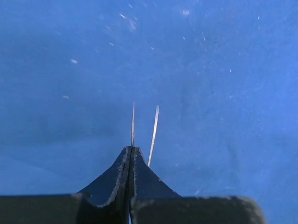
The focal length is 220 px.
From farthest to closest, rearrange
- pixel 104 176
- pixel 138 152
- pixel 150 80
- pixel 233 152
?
pixel 233 152, pixel 150 80, pixel 138 152, pixel 104 176

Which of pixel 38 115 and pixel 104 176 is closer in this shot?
pixel 104 176

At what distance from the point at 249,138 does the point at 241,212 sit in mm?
229

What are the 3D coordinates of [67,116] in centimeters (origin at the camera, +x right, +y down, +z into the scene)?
(-7.1, 0.4, 18.4)

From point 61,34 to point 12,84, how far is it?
0.184 ft

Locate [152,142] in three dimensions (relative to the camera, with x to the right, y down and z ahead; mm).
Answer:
(4, 30, 211)

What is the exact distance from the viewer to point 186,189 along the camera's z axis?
0.243m

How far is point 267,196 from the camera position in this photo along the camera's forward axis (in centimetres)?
28.3

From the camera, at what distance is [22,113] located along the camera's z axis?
0.177m

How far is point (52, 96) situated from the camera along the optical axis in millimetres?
176

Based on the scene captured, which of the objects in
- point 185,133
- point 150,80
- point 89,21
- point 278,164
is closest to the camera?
point 89,21

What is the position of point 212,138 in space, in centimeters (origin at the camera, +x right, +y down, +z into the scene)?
(6.7, 2.8, 22.7)

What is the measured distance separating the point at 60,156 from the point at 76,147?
0.017m

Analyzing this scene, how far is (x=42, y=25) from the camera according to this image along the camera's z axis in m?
0.159

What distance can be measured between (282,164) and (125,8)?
0.258 metres

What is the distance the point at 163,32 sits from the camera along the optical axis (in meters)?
0.181

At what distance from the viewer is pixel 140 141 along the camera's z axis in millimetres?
208

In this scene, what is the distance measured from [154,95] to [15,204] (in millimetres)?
169

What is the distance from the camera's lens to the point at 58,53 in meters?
0.167

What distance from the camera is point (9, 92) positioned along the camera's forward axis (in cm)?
16.9

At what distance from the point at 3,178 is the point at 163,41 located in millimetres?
191

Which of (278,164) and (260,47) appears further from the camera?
(278,164)

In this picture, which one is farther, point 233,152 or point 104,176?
point 233,152
